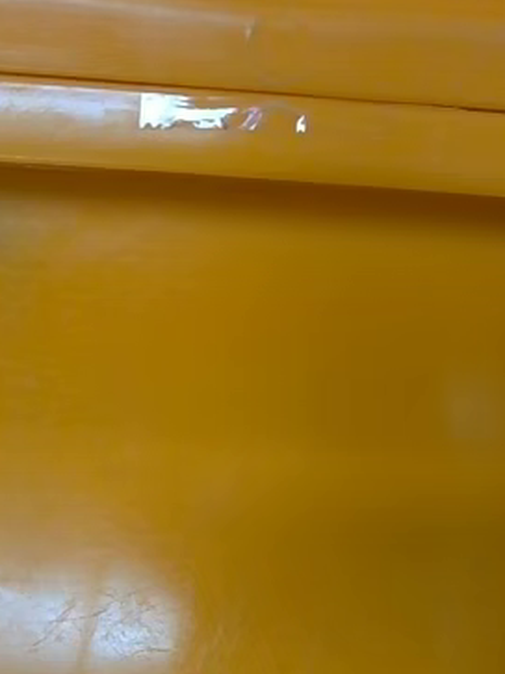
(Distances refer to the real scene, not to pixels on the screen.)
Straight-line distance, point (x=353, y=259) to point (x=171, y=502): 4 inches.
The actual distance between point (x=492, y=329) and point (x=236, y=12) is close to 5 inches.
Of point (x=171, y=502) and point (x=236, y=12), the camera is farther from point (x=171, y=502).
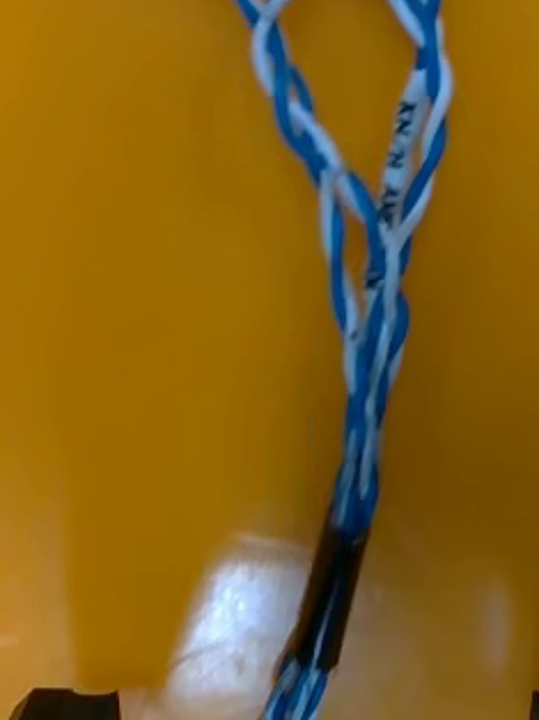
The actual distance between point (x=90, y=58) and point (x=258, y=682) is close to 3 inches.
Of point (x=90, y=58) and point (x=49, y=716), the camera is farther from point (x=49, y=716).
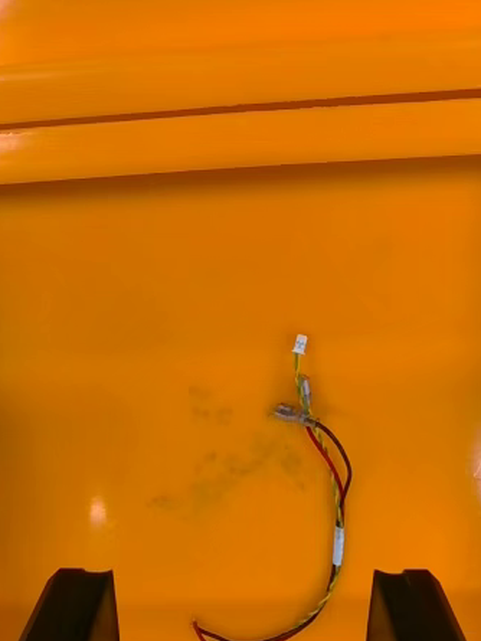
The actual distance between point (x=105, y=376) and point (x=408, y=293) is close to 5 inches.
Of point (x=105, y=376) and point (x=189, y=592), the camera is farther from point (x=189, y=592).
